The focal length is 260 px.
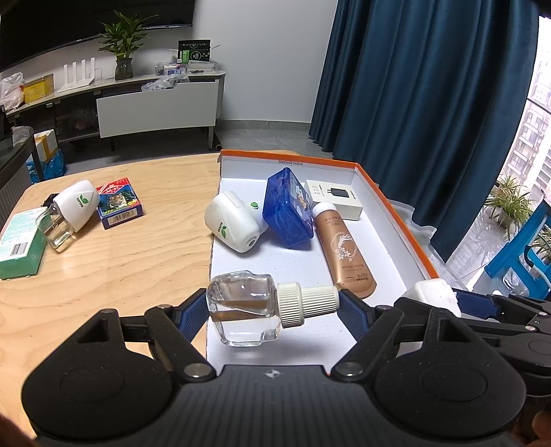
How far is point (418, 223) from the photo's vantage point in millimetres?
1071

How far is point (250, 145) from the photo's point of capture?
1.49 metres

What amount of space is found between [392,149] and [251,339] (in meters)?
1.24

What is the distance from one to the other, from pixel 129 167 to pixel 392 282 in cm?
45.2

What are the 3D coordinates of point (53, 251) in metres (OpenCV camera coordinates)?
(-0.273, 0.019, 0.230)

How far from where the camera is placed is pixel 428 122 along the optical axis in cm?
91.8

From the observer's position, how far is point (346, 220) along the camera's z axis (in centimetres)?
35.7

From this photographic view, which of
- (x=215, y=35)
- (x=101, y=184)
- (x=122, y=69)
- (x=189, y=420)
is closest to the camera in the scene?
(x=189, y=420)

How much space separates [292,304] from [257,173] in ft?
0.99

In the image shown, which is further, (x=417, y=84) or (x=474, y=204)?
(x=417, y=84)

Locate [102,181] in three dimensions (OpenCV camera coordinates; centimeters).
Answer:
(-28.9, -9.1, 35.6)

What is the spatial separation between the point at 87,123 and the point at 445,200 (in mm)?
1822

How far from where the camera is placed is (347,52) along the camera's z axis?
117.5cm

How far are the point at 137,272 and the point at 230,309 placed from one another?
0.16 metres

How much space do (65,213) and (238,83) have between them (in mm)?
1574

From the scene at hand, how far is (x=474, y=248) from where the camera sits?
1.12m

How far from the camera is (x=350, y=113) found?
1317 mm

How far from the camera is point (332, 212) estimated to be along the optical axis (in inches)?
12.07

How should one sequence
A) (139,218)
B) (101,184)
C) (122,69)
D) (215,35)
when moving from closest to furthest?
(139,218) < (101,184) < (122,69) < (215,35)

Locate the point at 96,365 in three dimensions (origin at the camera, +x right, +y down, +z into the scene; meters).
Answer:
(-0.050, 0.036, 0.052)

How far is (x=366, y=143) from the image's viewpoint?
1360 mm

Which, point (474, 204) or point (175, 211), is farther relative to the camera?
point (474, 204)

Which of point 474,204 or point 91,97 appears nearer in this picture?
point 474,204
